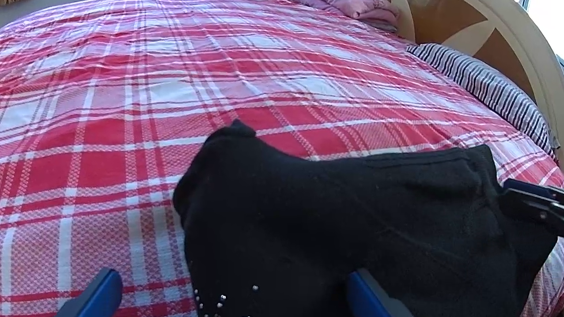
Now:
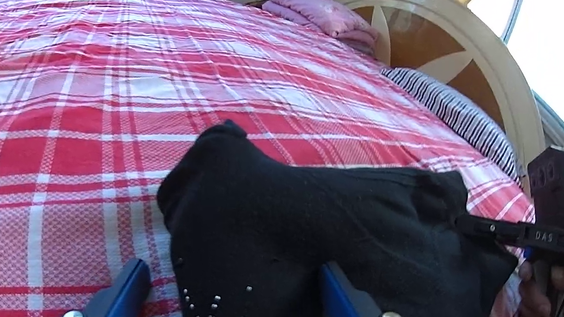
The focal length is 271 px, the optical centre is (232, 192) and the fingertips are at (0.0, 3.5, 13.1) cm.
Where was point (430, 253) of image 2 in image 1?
[460, 240]
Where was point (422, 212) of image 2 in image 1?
[453, 195]
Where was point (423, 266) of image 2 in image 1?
[453, 255]
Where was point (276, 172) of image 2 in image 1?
[287, 170]
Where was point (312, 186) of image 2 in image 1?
[324, 182]
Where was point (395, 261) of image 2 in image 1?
[421, 252]
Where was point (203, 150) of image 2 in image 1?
[209, 155]
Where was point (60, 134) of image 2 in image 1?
[84, 148]
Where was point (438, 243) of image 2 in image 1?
[469, 226]
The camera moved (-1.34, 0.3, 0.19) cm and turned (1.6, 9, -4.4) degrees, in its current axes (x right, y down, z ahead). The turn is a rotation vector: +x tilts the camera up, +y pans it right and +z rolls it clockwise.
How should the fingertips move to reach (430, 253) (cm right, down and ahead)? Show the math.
Match in image 1: (460, 240)
Lens distortion: too large to triangulate
Estimated depth ≈ 13.8 cm
Right of the camera ≈ 12.9 cm
Down from the camera ≈ 3.9 cm
Offset = (right, down, depth) - fingertips = (12.9, 3.9, 13.8) - (0.0, 3.5, 13.1) = (12.9, 0.4, 0.7) cm
Is that point where the fingertips would close? no
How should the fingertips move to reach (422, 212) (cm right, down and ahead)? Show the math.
Match in image 1: (453, 195)
Lens distortion: too large to triangulate
Estimated depth ≈ 16.4 cm
Right of the camera ≈ 14.1 cm
Down from the camera ≈ 1.4 cm
Offset = (right, down, depth) - fingertips = (14.1, 1.4, 16.4) - (0.0, 3.5, 13.1) = (14.1, -2.1, 3.3) cm
Is that point where the fingertips would close? no
